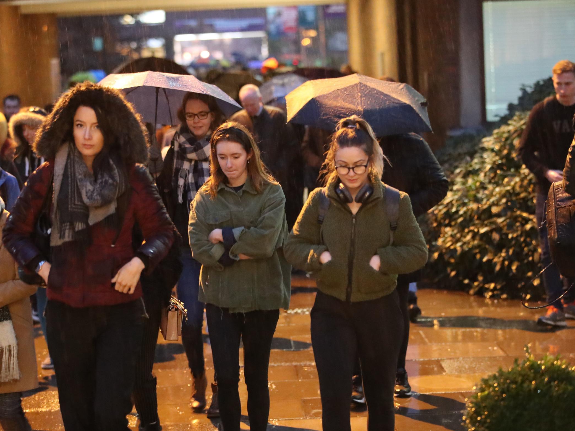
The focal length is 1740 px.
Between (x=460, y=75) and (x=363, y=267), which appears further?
(x=460, y=75)

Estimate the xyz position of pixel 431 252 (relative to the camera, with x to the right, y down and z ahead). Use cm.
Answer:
(176, 45, 2136)

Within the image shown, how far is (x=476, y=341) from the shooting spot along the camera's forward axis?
1554 cm

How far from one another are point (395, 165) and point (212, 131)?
1346 millimetres

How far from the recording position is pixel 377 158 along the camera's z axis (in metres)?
9.18

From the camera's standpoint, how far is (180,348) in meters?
16.1

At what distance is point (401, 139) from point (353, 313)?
3.26m

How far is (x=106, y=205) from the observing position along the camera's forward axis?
27.7 ft

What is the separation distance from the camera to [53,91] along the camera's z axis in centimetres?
4119

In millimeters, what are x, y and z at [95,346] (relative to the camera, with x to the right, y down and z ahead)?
(-937, 641, 8508)

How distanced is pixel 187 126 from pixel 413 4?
18.1m

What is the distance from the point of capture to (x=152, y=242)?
8.62 metres

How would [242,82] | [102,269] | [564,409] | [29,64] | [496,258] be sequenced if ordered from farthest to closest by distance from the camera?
1. [29,64]
2. [242,82]
3. [496,258]
4. [102,269]
5. [564,409]

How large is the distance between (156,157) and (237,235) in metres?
3.48

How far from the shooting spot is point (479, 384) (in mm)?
7139

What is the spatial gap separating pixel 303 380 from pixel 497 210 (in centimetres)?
646

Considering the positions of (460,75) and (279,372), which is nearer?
(279,372)

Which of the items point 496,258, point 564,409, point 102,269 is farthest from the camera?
point 496,258

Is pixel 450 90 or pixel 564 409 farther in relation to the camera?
pixel 450 90

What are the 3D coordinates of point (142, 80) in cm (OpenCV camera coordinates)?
(-101, -94, 1209)

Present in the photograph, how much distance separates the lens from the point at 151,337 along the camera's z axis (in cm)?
1074

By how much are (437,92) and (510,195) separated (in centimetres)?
966

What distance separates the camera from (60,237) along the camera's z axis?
27.4 ft
